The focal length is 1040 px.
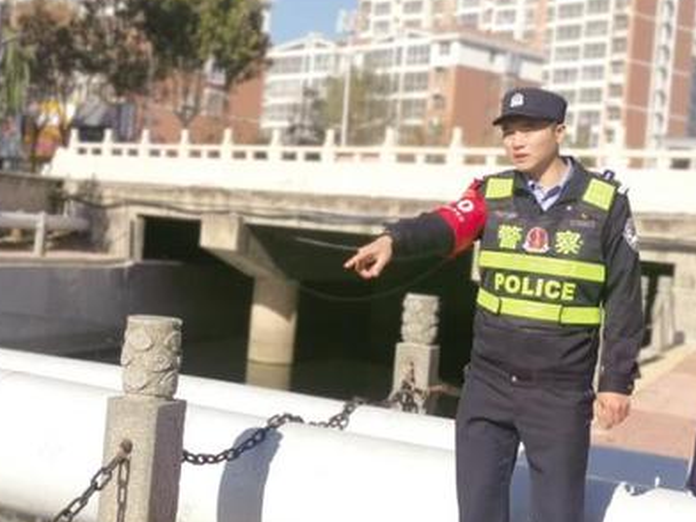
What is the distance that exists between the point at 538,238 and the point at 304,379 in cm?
1852

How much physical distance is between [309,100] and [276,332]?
48.8 meters

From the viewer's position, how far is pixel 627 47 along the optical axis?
78069mm

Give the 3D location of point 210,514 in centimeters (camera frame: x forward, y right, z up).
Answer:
(423, -56, -102)

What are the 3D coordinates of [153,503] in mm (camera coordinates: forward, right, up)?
(3582, -670, -831)

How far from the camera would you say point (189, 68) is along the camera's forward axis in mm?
36155

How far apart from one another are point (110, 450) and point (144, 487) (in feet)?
0.58

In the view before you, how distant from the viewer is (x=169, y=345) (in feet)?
11.8

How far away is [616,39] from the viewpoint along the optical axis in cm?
7918

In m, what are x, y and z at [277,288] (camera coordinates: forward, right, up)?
(22.67, -1.54, -0.59)

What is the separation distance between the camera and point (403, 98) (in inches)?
2949

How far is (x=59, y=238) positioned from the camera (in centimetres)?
2425

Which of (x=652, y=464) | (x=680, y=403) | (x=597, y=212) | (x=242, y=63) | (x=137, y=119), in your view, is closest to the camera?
(x=597, y=212)

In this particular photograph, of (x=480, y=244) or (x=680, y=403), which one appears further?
(x=680, y=403)

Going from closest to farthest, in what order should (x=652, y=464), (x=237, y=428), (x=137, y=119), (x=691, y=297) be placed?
(x=237, y=428), (x=652, y=464), (x=691, y=297), (x=137, y=119)

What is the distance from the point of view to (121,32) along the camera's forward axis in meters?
37.6

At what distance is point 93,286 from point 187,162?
3910 millimetres

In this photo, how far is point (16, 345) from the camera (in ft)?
61.8

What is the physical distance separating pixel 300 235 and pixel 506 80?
54274 mm

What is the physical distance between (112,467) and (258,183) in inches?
734

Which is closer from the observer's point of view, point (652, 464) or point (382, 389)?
point (652, 464)

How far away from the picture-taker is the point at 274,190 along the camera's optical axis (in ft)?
70.7

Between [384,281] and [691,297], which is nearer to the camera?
[691,297]
